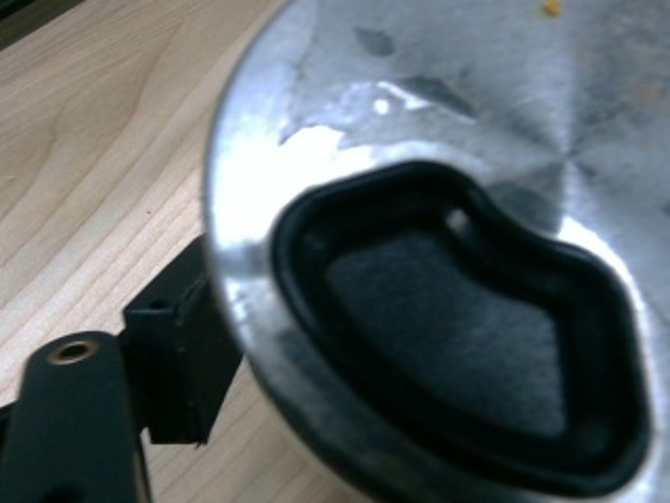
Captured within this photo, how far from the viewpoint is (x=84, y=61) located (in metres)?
0.197

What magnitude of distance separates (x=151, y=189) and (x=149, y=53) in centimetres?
6.7

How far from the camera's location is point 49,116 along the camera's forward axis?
18.7 centimetres

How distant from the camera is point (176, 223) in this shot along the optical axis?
168mm

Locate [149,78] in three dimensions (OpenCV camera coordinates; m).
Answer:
(-0.076, -0.072, 0.194)

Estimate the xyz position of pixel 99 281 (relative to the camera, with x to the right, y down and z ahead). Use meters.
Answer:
(-0.079, 0.010, 0.160)

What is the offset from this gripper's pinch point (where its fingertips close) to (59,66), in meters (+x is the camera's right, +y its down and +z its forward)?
(-0.132, -0.079, 0.086)

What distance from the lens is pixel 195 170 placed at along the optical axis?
17.6 cm

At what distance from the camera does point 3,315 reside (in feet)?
0.510

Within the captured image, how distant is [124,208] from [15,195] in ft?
0.129

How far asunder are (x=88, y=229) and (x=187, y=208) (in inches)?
1.35

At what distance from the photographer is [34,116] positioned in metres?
0.187

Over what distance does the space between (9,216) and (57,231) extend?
0.018 m

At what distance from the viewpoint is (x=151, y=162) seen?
178 mm

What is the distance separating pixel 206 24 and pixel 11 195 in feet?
0.345

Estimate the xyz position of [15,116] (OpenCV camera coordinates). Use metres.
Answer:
(-0.124, -0.053, 0.186)

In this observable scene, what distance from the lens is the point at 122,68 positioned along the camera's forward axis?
0.644ft

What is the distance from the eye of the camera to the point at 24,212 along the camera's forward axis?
0.170 m

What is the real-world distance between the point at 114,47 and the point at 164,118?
1.76 inches
